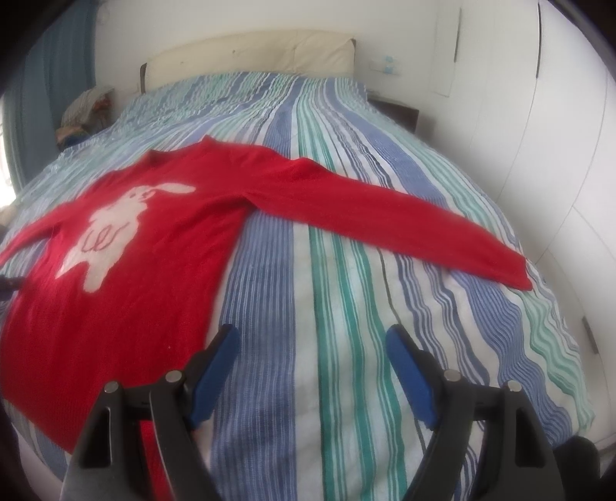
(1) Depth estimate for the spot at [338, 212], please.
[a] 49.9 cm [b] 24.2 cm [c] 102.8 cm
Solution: [b] 24.2 cm
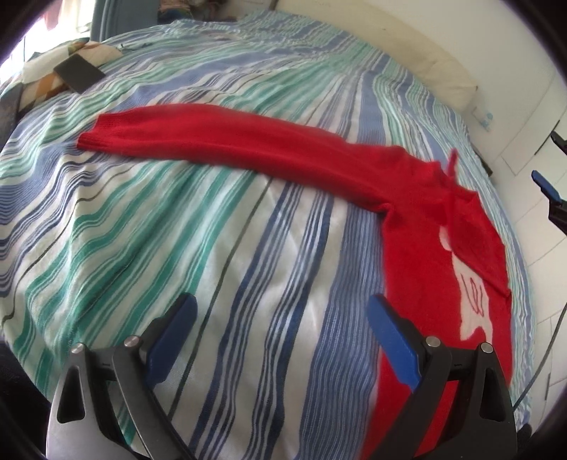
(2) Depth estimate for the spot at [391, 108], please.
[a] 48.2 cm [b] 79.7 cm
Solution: [a] 48.2 cm
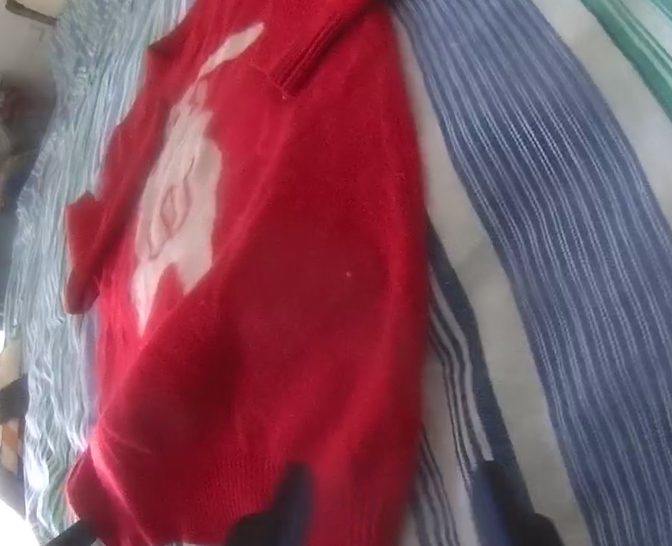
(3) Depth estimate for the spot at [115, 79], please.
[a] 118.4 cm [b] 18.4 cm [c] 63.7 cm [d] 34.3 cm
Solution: [c] 63.7 cm
